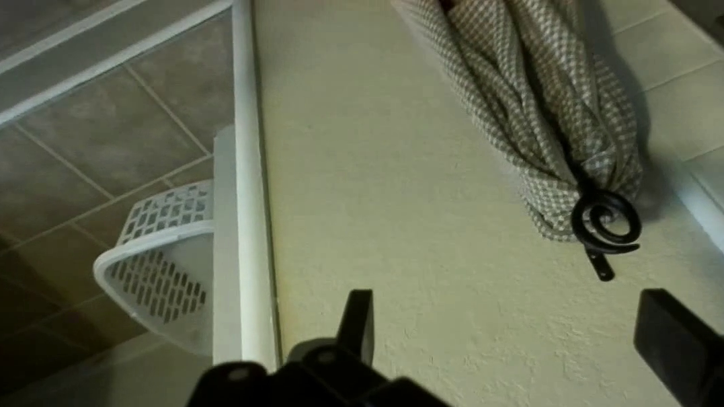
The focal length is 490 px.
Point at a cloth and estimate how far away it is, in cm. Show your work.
Location: (519, 101)
Opposite edges: (476, 125), (590, 51)
Span in the image = sqrt((590 - 476)**2 + (125 - 51)**2) = 136 px
Physical span ~ 13.4 cm
Depth = focal length * physical span / span in the image = 490 * 13.4 / 136 = 48.3 cm
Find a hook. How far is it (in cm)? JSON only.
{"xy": [609, 225], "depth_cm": 45.7}
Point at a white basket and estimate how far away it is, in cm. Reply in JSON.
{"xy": [164, 231], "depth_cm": 120.4}
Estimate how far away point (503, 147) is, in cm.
47.5
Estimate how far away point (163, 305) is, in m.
1.469
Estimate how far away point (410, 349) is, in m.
0.500
